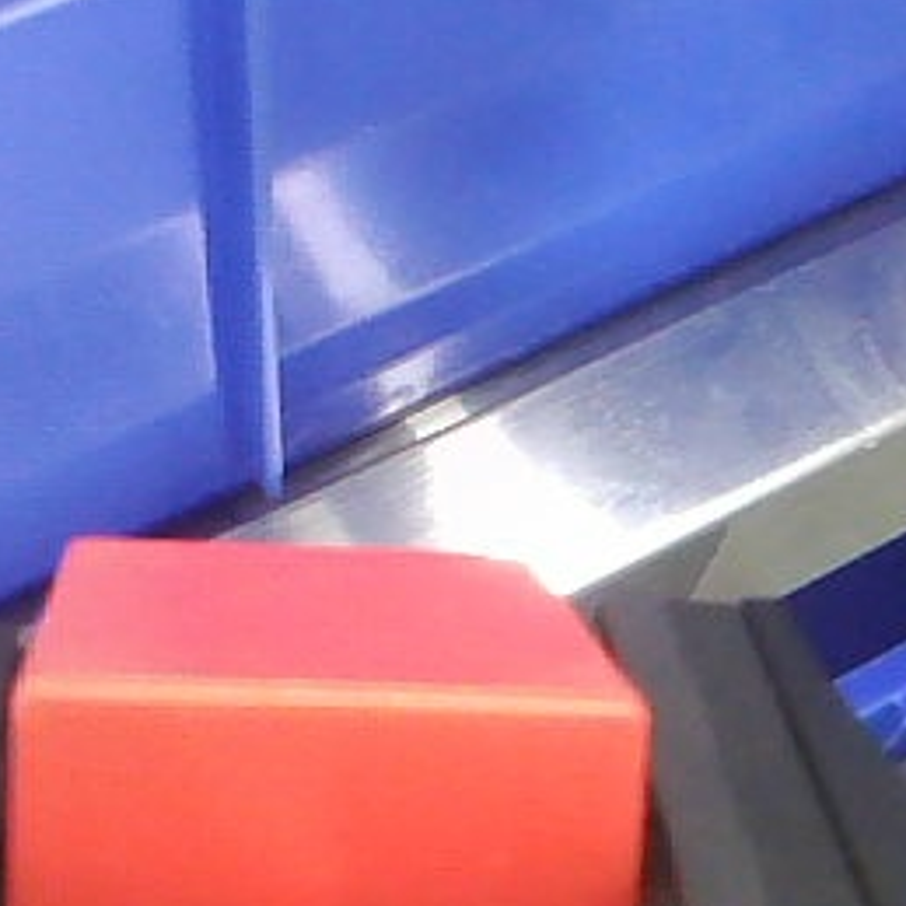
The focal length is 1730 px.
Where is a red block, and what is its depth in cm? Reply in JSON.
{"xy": [330, 788], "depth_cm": 9.5}
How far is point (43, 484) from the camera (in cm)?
27.2
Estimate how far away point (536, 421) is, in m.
0.307
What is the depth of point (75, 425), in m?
0.265
